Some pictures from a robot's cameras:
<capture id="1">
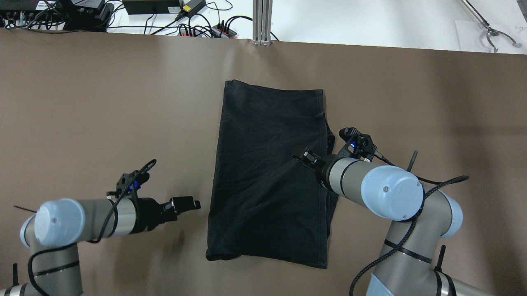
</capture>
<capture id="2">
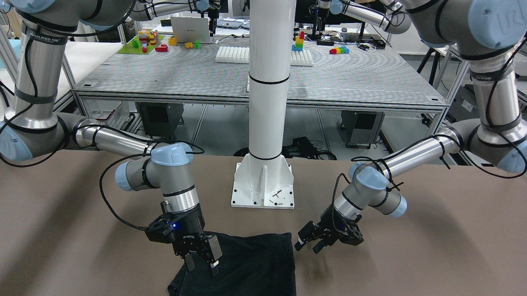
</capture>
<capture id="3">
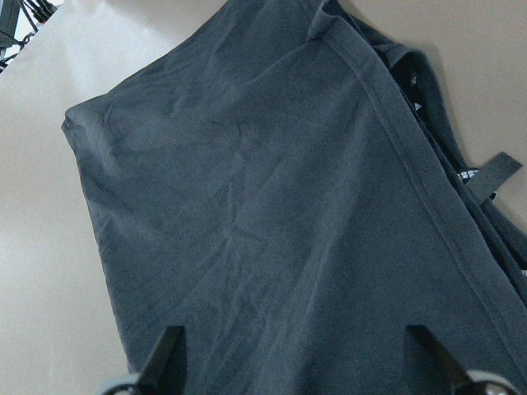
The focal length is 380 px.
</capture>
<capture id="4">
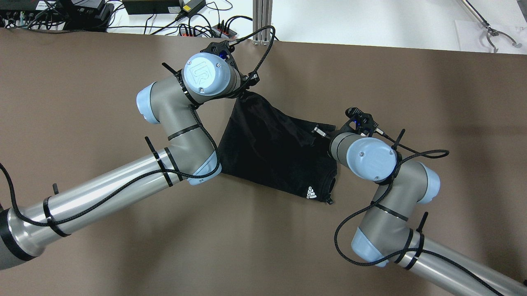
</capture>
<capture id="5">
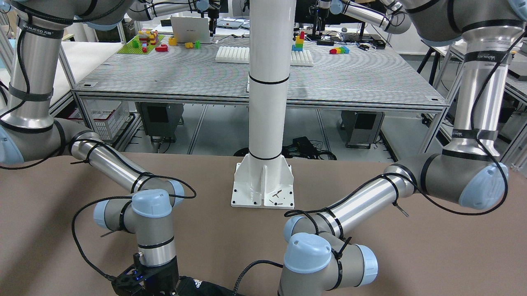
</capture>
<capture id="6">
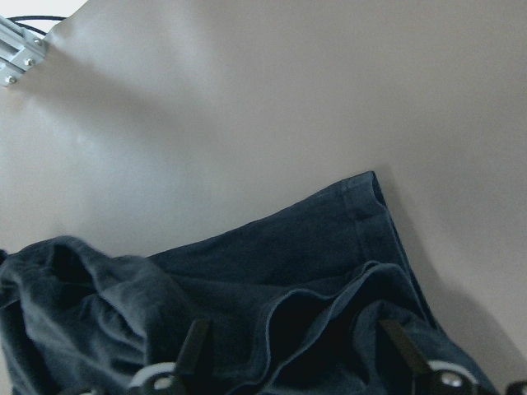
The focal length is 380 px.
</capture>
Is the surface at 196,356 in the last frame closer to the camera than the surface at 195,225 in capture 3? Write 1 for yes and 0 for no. 1
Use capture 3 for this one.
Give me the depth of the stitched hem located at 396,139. Roughly 0.275 meters.
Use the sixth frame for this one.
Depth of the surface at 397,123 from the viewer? Roughly 0.261 meters.
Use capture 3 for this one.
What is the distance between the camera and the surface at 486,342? Roughly 0.221 meters.
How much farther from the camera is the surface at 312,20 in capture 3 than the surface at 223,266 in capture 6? 0.070 meters.
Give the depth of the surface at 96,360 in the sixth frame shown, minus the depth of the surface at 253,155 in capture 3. -0.102 meters.
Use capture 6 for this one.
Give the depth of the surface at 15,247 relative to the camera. Roughly 0.363 meters.
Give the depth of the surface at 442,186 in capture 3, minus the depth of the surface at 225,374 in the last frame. 0.055 meters.
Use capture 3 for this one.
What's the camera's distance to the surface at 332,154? Roughly 0.298 meters.
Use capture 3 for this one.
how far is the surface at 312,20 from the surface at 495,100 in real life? Roughly 0.172 meters.
